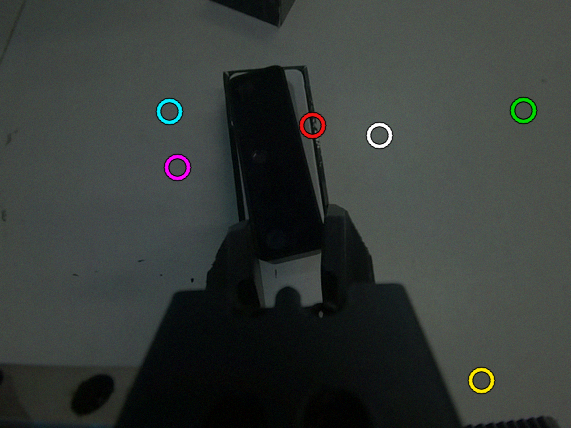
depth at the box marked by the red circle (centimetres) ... 15.6
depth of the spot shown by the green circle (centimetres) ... 19.6
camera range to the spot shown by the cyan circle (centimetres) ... 17.0
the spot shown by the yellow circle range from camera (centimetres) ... 16.3
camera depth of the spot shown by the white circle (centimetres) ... 18.2
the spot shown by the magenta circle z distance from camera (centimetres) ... 16.5
